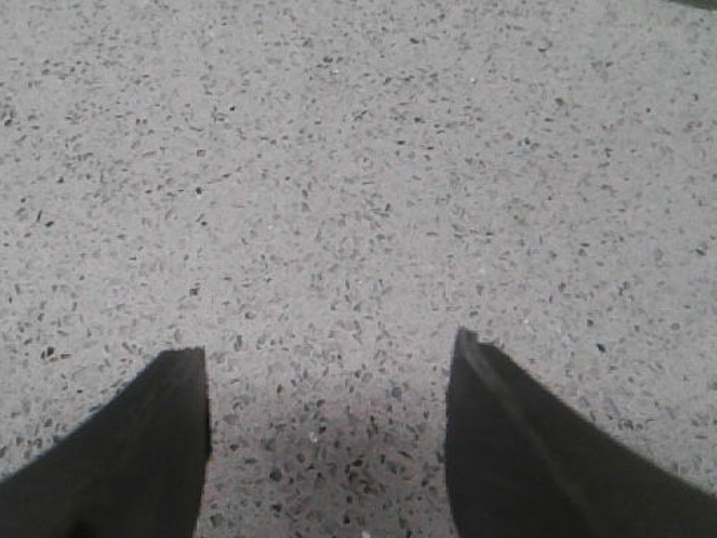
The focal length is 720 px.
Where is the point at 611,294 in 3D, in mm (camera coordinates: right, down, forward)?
(72, 7, 213)

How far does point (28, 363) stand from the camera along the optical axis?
0.618 feet

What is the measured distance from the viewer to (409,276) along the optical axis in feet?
0.686

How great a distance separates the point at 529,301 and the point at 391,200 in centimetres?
4.9

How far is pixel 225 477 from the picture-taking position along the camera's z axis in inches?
7.13

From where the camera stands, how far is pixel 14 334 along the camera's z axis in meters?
0.191

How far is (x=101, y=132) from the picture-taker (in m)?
0.221

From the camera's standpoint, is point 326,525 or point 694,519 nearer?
point 694,519

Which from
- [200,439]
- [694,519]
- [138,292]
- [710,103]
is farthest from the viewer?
[710,103]

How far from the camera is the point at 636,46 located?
25.6 cm

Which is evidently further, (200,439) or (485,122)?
(485,122)

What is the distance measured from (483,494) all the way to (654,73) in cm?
19.7

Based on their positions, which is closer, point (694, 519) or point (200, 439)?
point (694, 519)

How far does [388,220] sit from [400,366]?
0.147 ft

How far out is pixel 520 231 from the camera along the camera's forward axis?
219mm

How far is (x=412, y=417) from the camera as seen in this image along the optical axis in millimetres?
192

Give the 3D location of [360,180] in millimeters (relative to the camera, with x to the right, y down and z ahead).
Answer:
(1, -27, 221)

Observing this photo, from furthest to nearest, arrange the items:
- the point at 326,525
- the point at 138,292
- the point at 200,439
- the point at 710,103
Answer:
1. the point at 710,103
2. the point at 138,292
3. the point at 326,525
4. the point at 200,439

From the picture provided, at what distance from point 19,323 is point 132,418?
11.9cm

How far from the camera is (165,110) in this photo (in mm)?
226

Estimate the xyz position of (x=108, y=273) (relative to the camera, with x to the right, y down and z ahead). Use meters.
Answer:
(-0.070, 0.001, 0.201)

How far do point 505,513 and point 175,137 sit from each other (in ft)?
0.540
